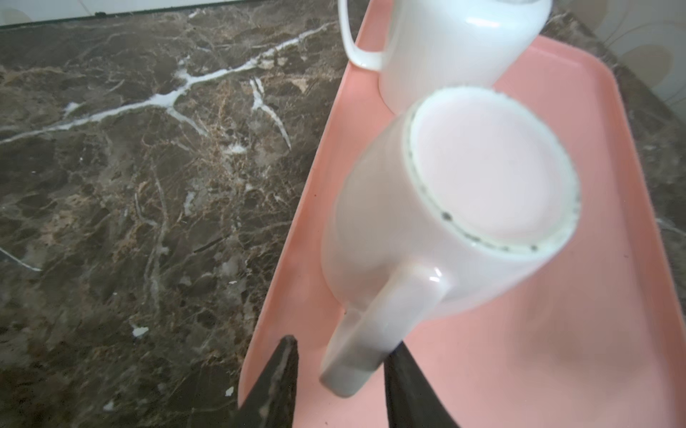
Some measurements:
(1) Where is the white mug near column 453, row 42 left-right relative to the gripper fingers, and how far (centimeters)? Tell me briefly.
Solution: Just about 7 cm right.
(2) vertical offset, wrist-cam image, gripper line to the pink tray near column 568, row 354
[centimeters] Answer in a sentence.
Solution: Jog 6 cm down.
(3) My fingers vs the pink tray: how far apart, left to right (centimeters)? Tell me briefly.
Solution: 15 cm right, approximately.
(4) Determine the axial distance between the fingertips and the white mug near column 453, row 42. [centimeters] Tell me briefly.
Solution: Around 10 cm to go.
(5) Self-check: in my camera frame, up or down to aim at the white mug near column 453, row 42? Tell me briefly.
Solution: Direction: up.
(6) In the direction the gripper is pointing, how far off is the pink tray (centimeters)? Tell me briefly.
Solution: Around 4 cm forward.
